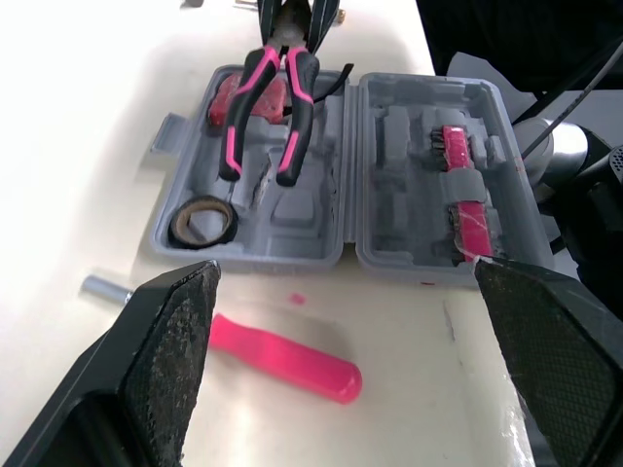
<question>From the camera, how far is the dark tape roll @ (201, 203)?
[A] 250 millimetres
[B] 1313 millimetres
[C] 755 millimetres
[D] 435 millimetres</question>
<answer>[A]</answer>
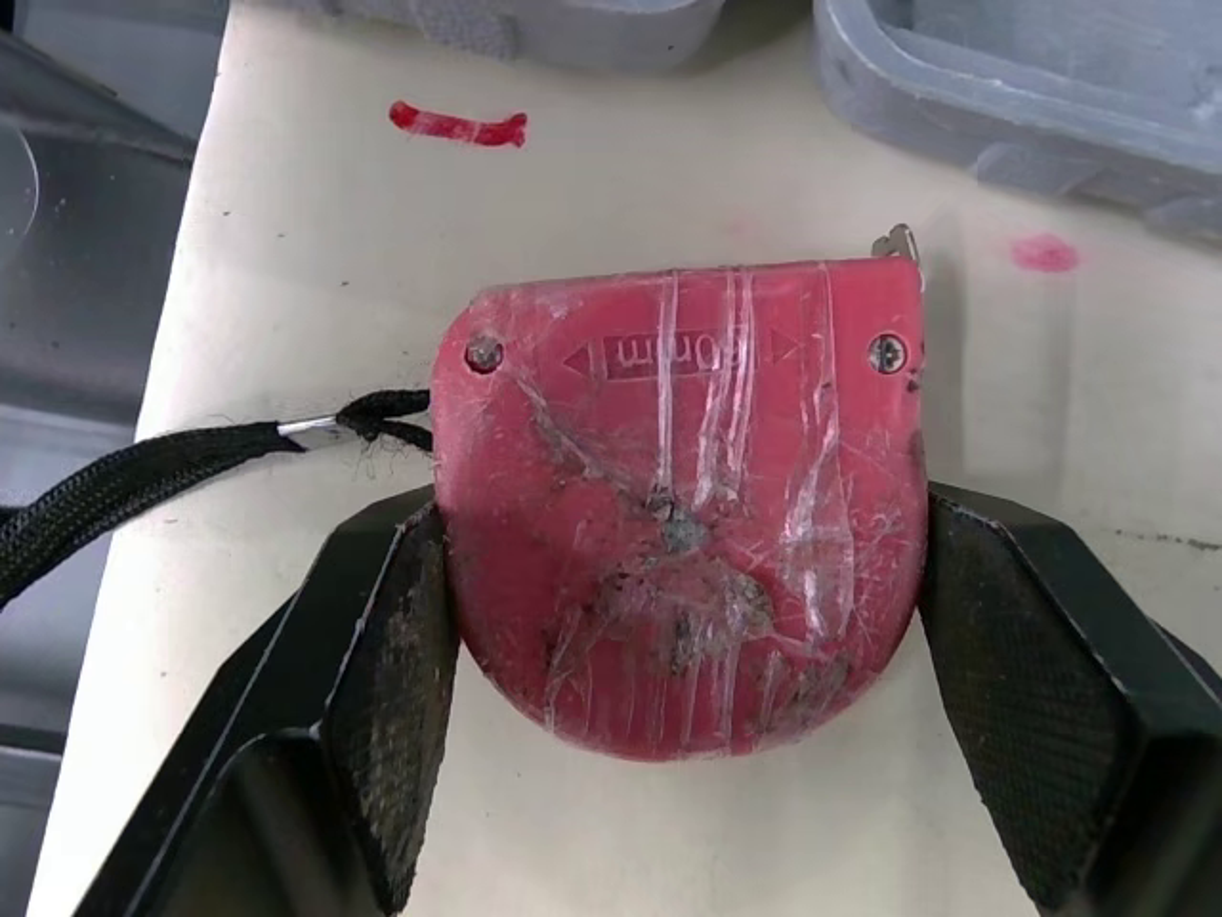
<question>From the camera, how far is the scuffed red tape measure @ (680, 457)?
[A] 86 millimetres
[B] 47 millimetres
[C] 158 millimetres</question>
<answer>[A]</answer>
